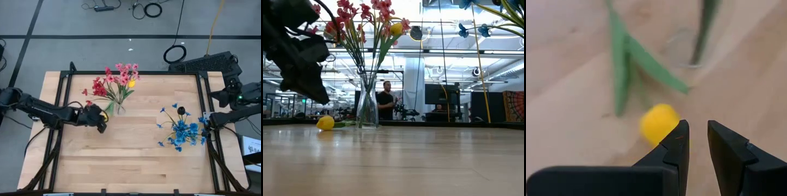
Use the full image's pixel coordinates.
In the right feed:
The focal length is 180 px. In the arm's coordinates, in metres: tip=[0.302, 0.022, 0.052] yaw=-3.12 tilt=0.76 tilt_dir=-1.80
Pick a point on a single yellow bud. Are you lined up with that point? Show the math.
Single yellow bud: pixel (659, 122)
Where the gripper would land if lowered straight down: (677, 143)
Gap right in the picture ≈ -0.020 m
Gap up in the picture ≈ 0.011 m
Picture right, in the arm's axes = (cos(yaw), sin(yaw)) = (cos(-3.12), sin(-3.12)) = (-1.000, -0.022)
Picture up, in the arm's axes = (-sin(yaw), cos(yaw)) = (0.022, -1.000)
Move = gap right × picture right + gap up × picture up = -0.020 × (-1.000, -0.022) + 0.011 × (0.022, -1.000) = (0.020, -0.011) m
New position = tip + move = (0.302, 0.022) + (0.020, -0.011) = (0.322, 0.011) m
Distance to move = √(0.020² + (-0.011)²) = 0.023 m
Lined up (within 0.02 m)? 0.023 ≥ 0.02, so no
